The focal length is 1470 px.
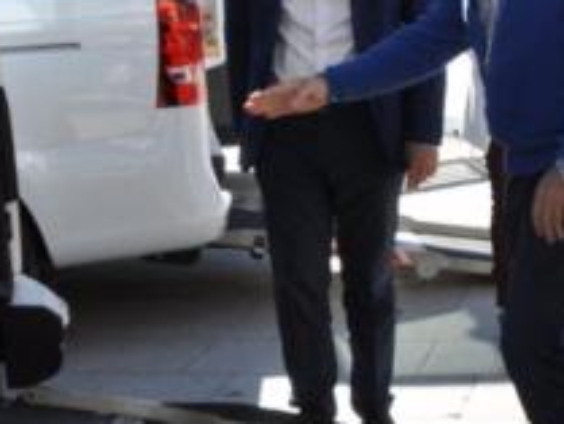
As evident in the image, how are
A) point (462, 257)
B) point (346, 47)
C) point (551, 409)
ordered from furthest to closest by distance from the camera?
1. point (462, 257)
2. point (346, 47)
3. point (551, 409)

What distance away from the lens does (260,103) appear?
3859 millimetres

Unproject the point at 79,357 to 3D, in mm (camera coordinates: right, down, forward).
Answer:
(-789, 572, 6044)

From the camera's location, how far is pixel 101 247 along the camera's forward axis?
5819mm

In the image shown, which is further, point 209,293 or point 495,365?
point 209,293

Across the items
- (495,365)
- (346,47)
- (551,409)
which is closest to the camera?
(551,409)

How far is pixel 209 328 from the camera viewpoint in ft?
20.8

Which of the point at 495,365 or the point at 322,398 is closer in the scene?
the point at 322,398

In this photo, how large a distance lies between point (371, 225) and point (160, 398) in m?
1.44

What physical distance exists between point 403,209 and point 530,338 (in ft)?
10.9

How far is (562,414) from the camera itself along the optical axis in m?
3.49

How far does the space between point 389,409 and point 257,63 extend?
1.15m

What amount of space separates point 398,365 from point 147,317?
1.50 metres

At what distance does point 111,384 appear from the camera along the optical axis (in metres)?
5.63

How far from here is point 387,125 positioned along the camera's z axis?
4126 millimetres

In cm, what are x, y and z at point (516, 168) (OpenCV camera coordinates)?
(56, -10, 346)

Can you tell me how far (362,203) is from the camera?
4212 mm

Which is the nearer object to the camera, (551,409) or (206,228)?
(551,409)

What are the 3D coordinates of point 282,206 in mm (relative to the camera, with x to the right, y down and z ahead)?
(2, -16, 4186)

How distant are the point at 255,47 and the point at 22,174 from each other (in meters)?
1.73

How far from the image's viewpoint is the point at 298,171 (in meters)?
4.16

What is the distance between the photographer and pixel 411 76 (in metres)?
3.88

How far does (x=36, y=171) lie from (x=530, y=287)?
2744mm
